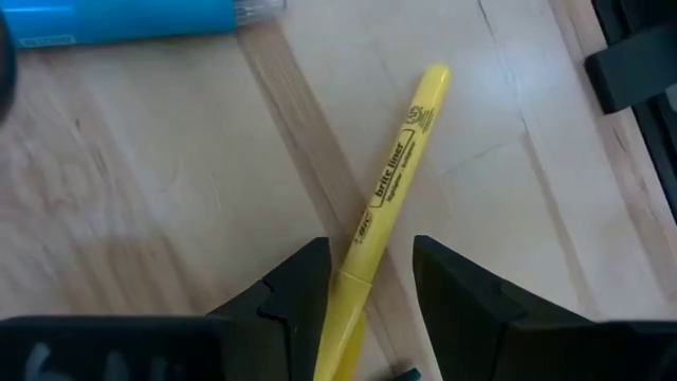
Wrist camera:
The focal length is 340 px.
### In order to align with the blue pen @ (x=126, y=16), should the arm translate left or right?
left

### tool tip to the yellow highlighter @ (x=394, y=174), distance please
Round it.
1 inch

